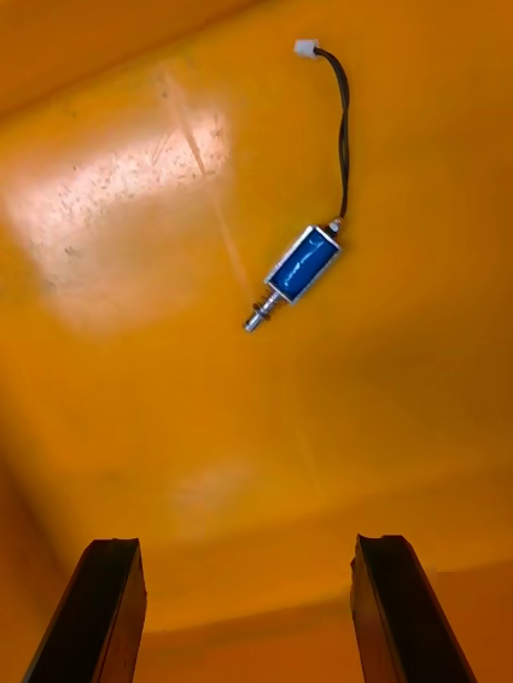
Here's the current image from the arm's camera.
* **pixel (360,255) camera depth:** 19 cm
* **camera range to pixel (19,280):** 21 cm
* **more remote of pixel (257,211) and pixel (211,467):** pixel (211,467)
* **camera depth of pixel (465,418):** 21 cm
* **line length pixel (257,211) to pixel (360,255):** 5 cm
